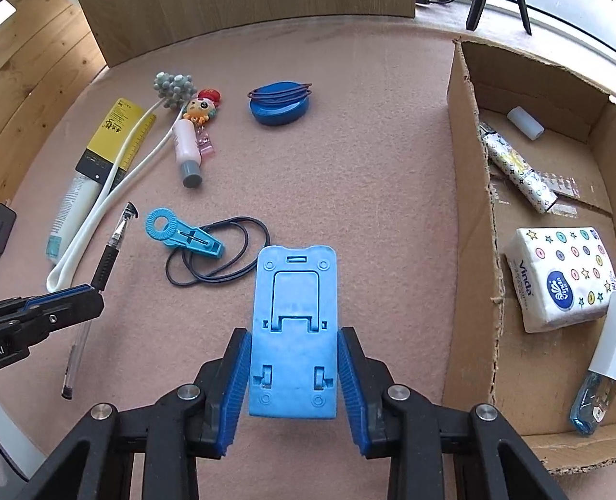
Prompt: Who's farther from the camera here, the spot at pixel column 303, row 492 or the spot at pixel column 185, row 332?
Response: The spot at pixel column 185, row 332.

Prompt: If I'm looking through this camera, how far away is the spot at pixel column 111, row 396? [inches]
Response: 6.1 in.

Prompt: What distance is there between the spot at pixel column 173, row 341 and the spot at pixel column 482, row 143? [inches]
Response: 8.1 in.

